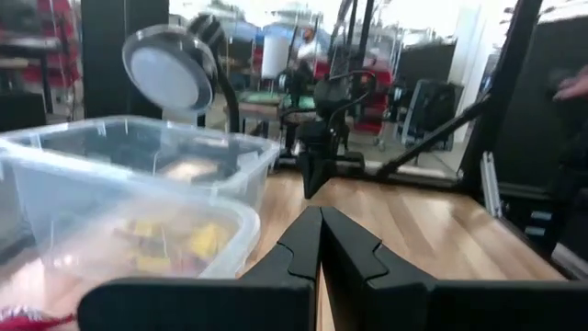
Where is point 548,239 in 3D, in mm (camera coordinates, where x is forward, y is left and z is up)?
(740, -635, -180)

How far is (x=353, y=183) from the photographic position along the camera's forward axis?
2.321 ft

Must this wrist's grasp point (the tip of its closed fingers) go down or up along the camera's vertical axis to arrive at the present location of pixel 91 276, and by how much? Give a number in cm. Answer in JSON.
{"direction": "down", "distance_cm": 10.0}

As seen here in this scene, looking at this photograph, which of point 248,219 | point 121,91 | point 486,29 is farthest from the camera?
point 486,29

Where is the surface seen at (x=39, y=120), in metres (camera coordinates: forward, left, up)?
(2.878, 2.513, 0.461)

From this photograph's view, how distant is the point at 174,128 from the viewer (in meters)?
0.428

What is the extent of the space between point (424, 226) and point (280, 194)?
0.908 ft

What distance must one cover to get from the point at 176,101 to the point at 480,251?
0.525 meters

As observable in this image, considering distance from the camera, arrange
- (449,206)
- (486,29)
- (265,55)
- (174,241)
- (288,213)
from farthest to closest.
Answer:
(486,29) > (265,55) > (449,206) > (288,213) > (174,241)

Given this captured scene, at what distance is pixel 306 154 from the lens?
578mm

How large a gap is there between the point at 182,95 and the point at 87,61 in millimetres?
2923

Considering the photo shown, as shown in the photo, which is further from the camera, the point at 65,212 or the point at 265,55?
the point at 265,55

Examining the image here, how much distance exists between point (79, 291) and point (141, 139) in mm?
217

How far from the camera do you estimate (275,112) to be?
1.758 metres

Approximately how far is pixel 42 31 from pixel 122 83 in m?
1.983

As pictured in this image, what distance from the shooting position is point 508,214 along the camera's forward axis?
2.394ft

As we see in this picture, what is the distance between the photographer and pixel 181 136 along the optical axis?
1.410 feet

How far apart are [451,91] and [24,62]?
4.414 m

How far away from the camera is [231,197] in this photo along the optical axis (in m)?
0.254

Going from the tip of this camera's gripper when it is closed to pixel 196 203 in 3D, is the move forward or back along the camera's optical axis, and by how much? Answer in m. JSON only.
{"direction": "forward", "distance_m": 0.130}

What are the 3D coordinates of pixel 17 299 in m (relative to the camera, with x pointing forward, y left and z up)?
(0.285, 0.268, -0.127)

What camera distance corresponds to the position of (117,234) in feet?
0.958

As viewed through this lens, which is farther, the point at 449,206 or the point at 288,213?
the point at 449,206

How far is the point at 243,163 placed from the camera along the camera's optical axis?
0.427 metres

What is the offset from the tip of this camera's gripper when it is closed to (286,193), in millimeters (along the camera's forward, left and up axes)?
(502, 30, -33)

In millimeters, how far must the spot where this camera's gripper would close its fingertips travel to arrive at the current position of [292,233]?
31
